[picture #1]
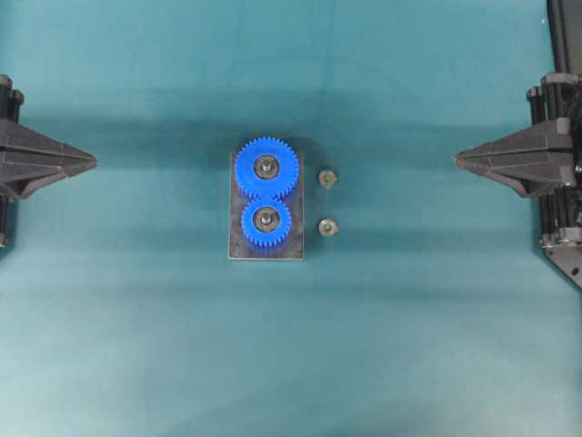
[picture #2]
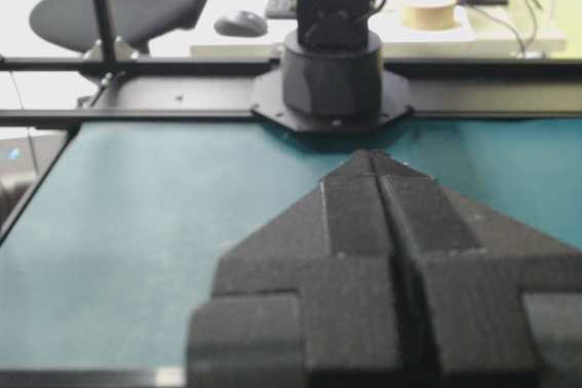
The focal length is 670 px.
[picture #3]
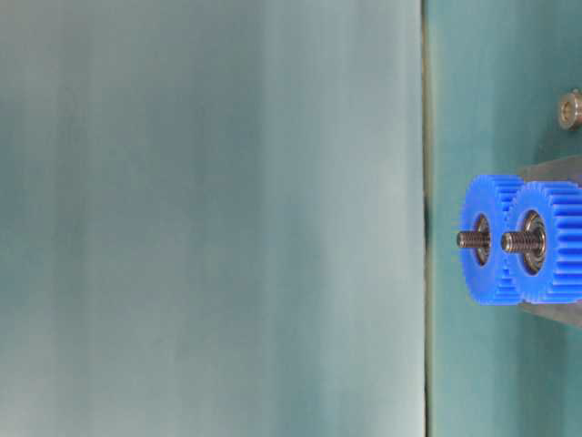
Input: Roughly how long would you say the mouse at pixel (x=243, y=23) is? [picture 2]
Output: Best guess, 8.0cm.
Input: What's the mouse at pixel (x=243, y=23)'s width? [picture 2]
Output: I'd estimate 3.9cm.
